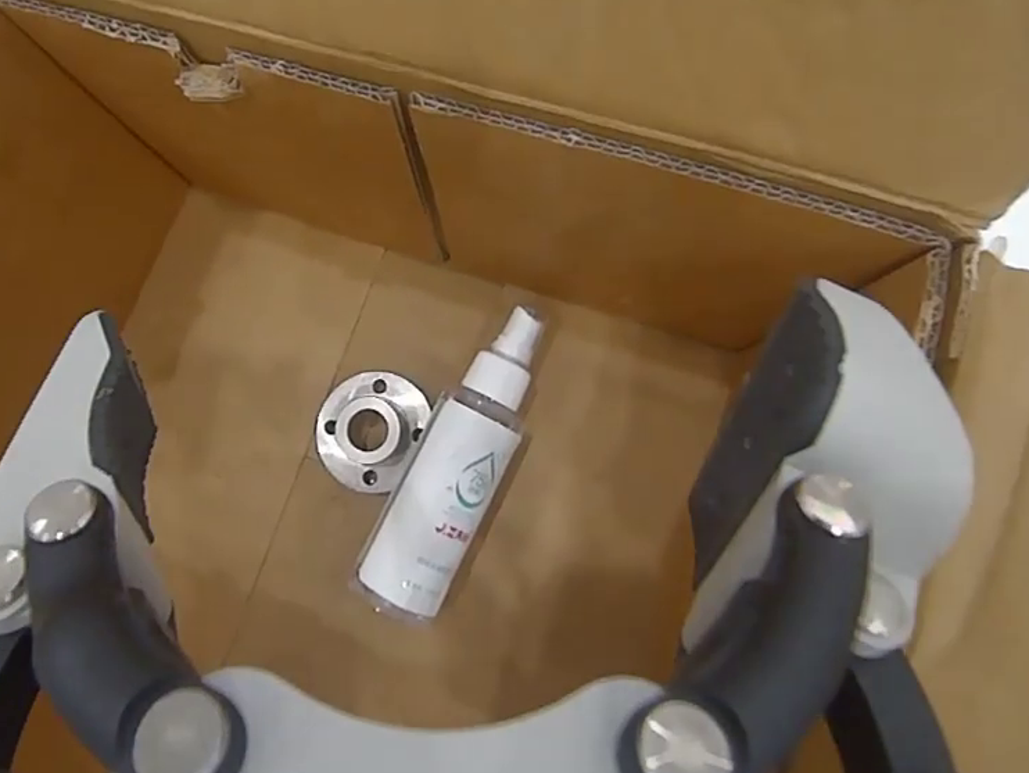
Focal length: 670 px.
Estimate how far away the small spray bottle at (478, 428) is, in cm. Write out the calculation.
Actual size ≈ 13.0 cm
Endpoints: (385, 607), (537, 317)
Size in the image = sqrt((537 - 385)^2 + (607 - 317)^2) = 327 px
Distance = focal length * actual size / size in the image = 670 * 13.0 / 327 = 26.6 cm
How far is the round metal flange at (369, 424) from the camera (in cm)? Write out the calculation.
Actual size ≈ 5.4 cm
Endpoints: (341, 483), (394, 373)
Size in the image = sqrt((394 - 341)^2 + (483 - 373)^2) = 122 px
Distance = focal length * actual size / size in the image = 670 * 5.4 / 122 = 29.7 cm
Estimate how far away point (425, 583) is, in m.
0.256
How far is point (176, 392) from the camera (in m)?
0.329
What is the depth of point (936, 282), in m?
0.167
